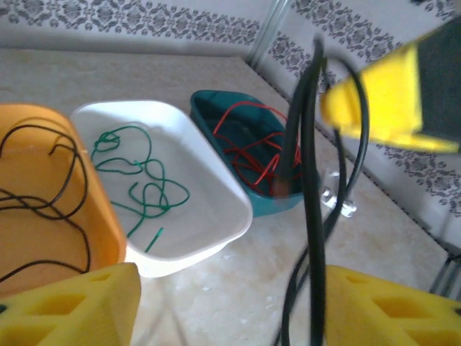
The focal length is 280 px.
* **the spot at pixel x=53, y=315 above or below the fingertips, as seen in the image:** Below
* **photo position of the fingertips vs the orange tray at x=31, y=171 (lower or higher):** Lower
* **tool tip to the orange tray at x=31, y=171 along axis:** 0.229 metres
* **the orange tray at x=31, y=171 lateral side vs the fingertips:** Left
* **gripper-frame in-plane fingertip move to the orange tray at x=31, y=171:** 0.232 metres left, 0.069 metres down
